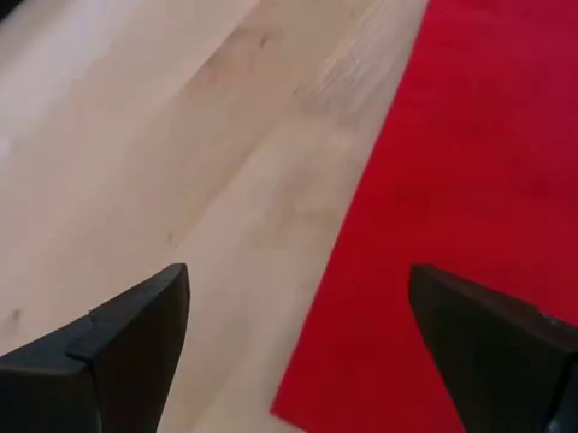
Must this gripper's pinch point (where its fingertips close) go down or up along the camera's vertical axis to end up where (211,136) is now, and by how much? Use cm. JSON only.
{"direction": "up", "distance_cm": 5.5}

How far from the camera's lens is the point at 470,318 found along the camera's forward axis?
0.082 metres

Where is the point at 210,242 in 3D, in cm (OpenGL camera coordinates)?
(-3.1, -1.0, -15.3)

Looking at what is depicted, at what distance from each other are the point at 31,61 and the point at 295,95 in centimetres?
13.5

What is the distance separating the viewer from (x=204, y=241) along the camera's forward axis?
15.3 centimetres

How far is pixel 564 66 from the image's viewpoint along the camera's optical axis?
172mm

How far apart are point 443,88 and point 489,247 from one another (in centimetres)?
7.0

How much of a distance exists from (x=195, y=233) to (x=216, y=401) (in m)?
0.062

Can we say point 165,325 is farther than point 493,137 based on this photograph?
No

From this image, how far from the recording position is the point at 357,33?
7.24 inches

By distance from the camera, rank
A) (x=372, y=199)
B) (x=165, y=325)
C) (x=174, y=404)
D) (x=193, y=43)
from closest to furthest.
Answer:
(x=165, y=325), (x=174, y=404), (x=372, y=199), (x=193, y=43)

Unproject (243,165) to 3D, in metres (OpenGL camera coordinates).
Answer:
(-0.019, 0.021, -0.163)

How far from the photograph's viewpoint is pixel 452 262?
146 millimetres

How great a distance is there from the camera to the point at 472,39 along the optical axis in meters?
0.179

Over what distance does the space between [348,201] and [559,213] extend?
7.7 centimetres

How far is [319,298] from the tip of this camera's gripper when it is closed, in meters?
0.037

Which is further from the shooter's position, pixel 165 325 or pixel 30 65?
pixel 30 65

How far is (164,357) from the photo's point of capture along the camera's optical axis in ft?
0.279

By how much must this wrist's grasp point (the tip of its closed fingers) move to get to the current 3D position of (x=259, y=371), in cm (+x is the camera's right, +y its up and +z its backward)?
(-1.3, -3.5, -2.7)

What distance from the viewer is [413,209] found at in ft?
0.504

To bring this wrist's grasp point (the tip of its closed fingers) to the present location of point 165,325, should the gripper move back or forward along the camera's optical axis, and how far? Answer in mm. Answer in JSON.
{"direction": "back", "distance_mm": 25}

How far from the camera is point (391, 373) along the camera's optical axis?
0.135 m

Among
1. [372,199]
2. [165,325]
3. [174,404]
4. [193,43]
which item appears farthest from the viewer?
[193,43]

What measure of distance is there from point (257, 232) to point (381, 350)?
6.2cm

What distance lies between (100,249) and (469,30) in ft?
0.613

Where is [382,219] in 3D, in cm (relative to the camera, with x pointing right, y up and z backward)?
(3.6, -0.1, -15.3)

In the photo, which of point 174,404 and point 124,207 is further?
point 124,207
